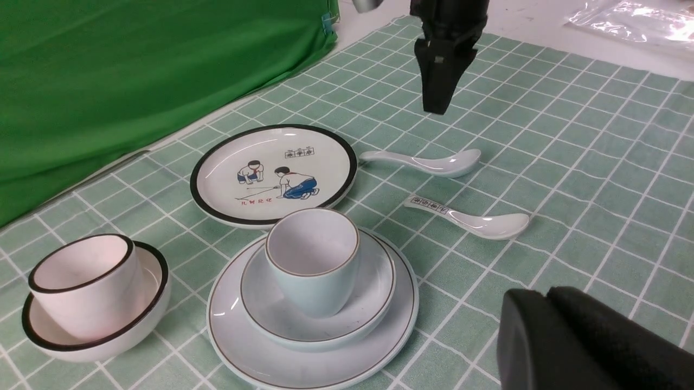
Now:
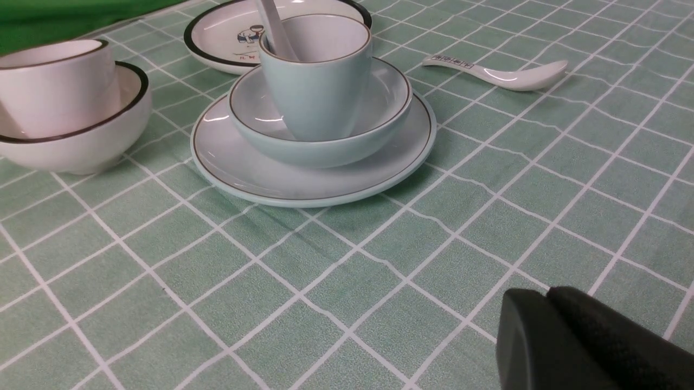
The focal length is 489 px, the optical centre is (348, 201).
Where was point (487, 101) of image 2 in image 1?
[461, 249]
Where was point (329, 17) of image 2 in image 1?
[323, 213]
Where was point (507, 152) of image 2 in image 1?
[480, 313]
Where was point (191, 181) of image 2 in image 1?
[208, 356]
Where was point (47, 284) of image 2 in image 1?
out of view
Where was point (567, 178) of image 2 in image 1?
hidden
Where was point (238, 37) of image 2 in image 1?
[238, 176]
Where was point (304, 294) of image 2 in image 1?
out of view
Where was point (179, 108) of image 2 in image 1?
[191, 266]
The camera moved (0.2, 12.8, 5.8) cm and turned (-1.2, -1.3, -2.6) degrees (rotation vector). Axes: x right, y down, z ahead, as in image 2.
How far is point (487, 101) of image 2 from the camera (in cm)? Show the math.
In image 1: (461, 249)
Lens distortion: small
Without the rotation = (461, 249) rotated by (1.2, 1.3, 2.6) degrees = (470, 244)
Disparity in y = 244 - 101 = 143 px
Pixels from centre = 244 - 201 = 43 px
Depth = (focal length * move down - pixels from centre * move ahead) / disparity = (489 * 12.8 - 43 * 5.8) / 143 = (6259.2 - 249.4) / 143 = 6009.8 / 143 = 42.0 cm
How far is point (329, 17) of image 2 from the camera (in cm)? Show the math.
In image 1: (323, 213)
Lens distortion: small
Without the rotation = (323, 213) rotated by (1.2, 1.3, 2.6) degrees = (334, 202)
Disparity in y = 202 - 17 = 185 px
Pixels from centre = 202 - 201 = 1 px
Depth = (focal length * move down - pixels from centre * move ahead) / disparity = (489 * 12.8 - 1 * 5.8) / 185 = (6259.2 - 5.8) / 185 = 6253.4 / 185 = 33.8 cm
